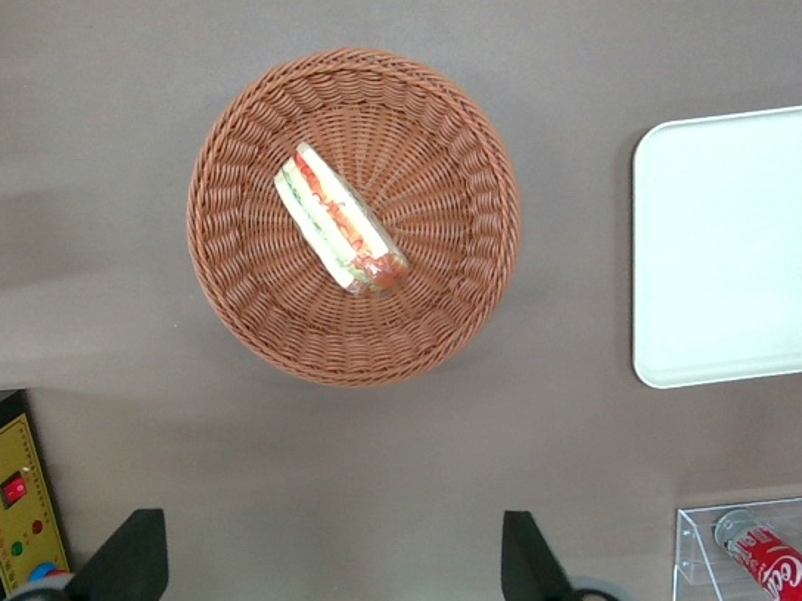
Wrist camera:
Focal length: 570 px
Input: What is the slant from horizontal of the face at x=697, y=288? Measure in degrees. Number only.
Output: 0
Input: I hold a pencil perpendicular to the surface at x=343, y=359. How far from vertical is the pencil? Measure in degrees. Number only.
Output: 53
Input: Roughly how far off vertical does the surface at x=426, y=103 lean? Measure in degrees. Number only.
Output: 25
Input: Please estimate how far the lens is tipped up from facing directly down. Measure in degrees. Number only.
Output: 12
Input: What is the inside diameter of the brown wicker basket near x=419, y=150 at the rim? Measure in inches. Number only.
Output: 11
